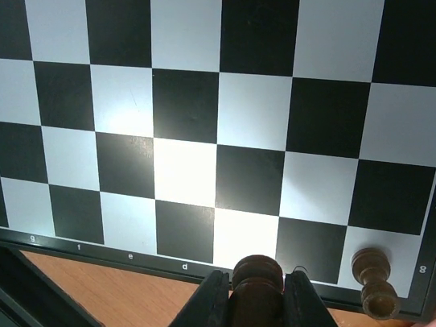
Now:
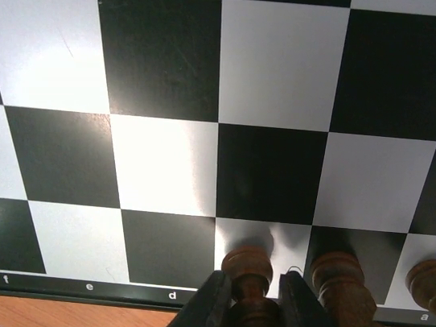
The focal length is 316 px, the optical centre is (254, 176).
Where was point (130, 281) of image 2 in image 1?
[157, 253]
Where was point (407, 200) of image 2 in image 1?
[343, 200]
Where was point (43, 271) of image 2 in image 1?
[103, 242]
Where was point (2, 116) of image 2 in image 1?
[93, 138]
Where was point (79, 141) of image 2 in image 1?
[134, 154]
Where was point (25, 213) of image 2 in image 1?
[97, 200]
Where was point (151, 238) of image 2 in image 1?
[173, 221]
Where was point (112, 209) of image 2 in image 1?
[149, 199]
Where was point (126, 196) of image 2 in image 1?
[159, 191]
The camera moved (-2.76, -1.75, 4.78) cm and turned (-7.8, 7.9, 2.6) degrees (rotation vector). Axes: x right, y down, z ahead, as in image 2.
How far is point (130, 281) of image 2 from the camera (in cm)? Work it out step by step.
In image 1: (157, 253)
Lens distortion: small
With the camera's turn undone = (157, 253) rotated by (7.8, -7.9, -2.6) degrees = (113, 217)
Shift in y = 217 − 281 = -64 px
Pixels from centre = 217 − 176 = 41 px
Depth = (focal length × move down − pixels from centre × move ahead) ÷ shift = (316 × (-1.75) − 41 × 4.78) ÷ (-64) = (-553 − 195.98) ÷ (-64) = -748.98 ÷ (-64) = 11.7 cm
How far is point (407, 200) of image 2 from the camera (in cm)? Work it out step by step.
In image 1: (343, 200)
Lens distortion: small
With the camera's turn undone = (343, 200) rotated by (7.8, -7.9, -2.6) degrees = (297, 154)
Shift in x = 297 − 407 = -110 px
Pixels from centre = 297 − 254 = 43 px
Depth = (focal length × move right − pixels from centre × move ahead) ÷ shift = (316 × (-2.76) − 43 × 4.78) ÷ (-110) = (-872.16 − 205.54) ÷ (-110) = -1077.7 ÷ (-110) = 9.8 cm
